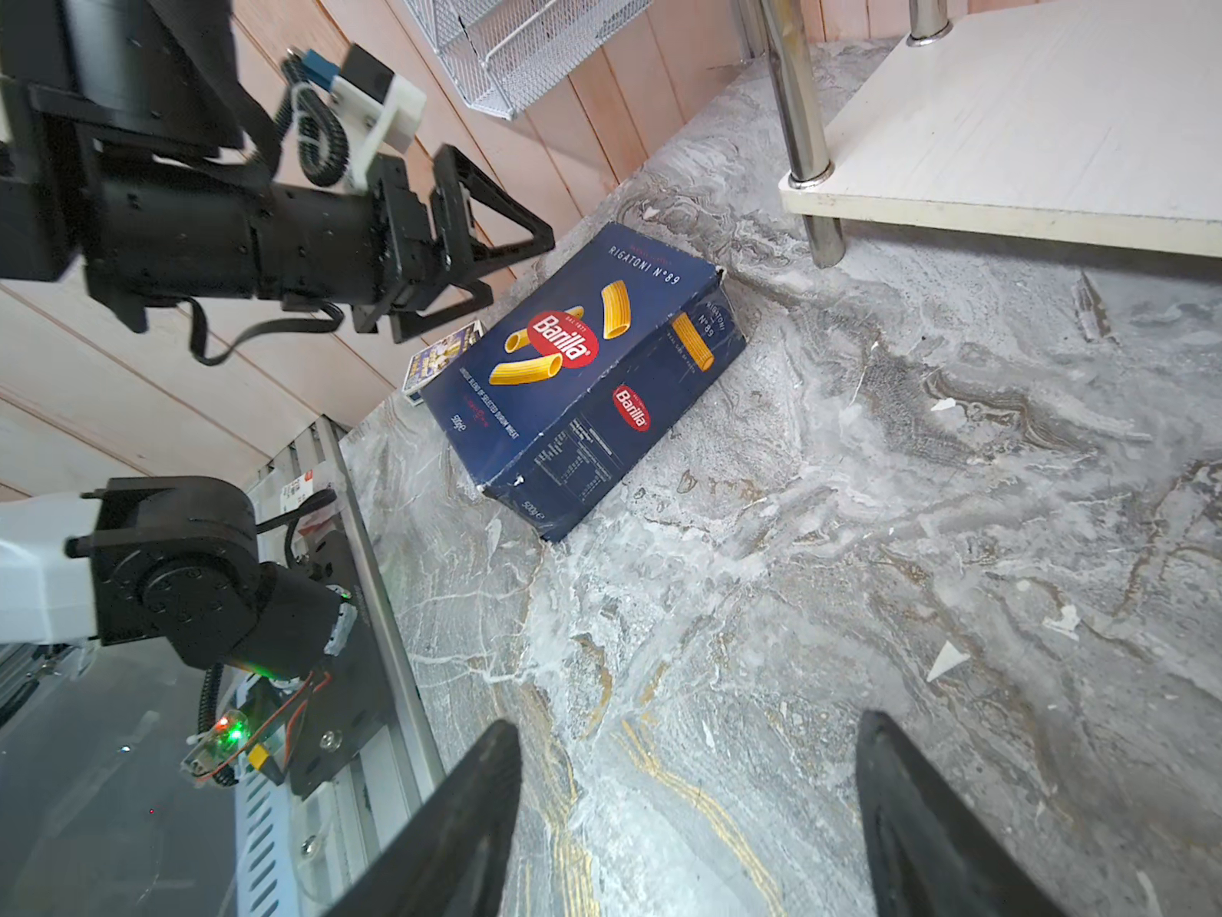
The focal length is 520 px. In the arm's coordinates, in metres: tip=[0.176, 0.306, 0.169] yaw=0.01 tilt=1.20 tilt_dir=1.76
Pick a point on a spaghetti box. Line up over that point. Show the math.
Spaghetti box: at (554, 405)
Where the gripper would land: (833, 832)
Offset right in the picture: about -0.114 m
Offset up in the picture: about 0.198 m
Picture right, in the arm's axes = (cos(yaw), sin(yaw)) = (cos(0.01), sin(0.01)) = (1.000, 0.010)
Picture up, in the arm's axes = (-sin(yaw), cos(yaw)) = (-0.010, 1.000)
Move = offset right * picture right + offset up * picture up = -0.114 * (1.000, 0.010) + 0.198 * (-0.010, 1.000) = (-0.116, 0.197) m
Goal = tip + move = (0.176, 0.306) + (-0.116, 0.197) = (0.060, 0.503) m
Distance to move = sqrt((-0.116)^2 + 0.197^2) = 0.229 m
Already lined up (within 0.02 m)? 0.229 >= 0.02, so no
